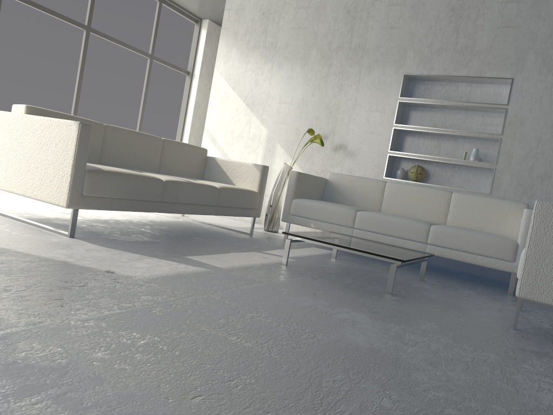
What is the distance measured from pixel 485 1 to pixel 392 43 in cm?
83

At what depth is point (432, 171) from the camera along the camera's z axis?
4.49m

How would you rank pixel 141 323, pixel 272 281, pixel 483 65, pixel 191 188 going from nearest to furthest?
pixel 141 323, pixel 272 281, pixel 191 188, pixel 483 65

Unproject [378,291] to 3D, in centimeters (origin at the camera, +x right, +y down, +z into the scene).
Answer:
(53, 44, 251)

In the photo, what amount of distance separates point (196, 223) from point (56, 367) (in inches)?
124

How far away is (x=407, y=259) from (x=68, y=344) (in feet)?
5.96

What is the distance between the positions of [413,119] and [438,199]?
98 centimetres

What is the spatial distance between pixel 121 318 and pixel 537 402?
46.5 inches

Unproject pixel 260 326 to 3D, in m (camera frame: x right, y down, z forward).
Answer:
(-0.05, 0.38, 1.54)

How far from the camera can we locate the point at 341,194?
4.44m

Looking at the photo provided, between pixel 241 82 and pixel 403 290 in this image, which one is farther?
pixel 241 82

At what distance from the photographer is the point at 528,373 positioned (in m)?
1.56

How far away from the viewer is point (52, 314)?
132 centimetres

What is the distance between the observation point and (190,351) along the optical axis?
1.23 metres

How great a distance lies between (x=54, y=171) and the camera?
2.46 metres

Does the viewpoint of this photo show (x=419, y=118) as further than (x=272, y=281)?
Yes

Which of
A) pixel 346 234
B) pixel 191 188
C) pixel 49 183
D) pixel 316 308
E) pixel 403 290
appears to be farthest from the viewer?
pixel 346 234

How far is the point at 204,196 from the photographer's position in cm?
331

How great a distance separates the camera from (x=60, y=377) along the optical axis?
0.97m

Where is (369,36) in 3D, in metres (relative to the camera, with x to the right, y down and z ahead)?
(0.89, -1.65, 4.63)

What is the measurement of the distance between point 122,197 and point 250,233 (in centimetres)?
148

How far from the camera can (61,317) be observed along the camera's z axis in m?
1.30

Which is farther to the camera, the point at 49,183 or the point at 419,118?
the point at 419,118
